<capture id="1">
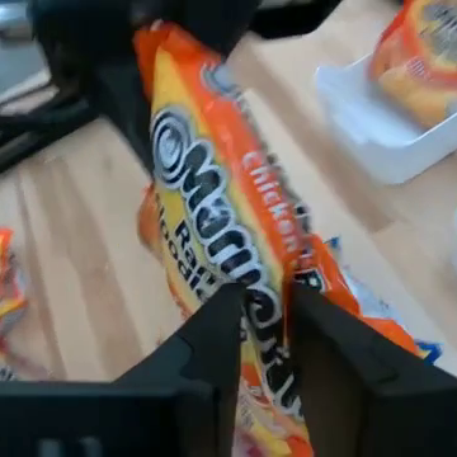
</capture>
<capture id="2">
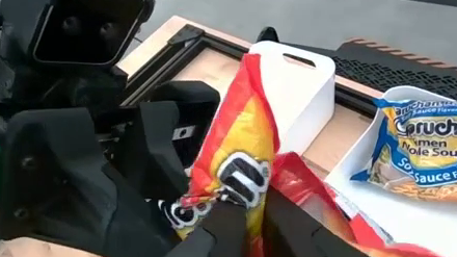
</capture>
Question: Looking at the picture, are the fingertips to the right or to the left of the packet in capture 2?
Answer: left

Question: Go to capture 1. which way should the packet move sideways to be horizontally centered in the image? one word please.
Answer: left

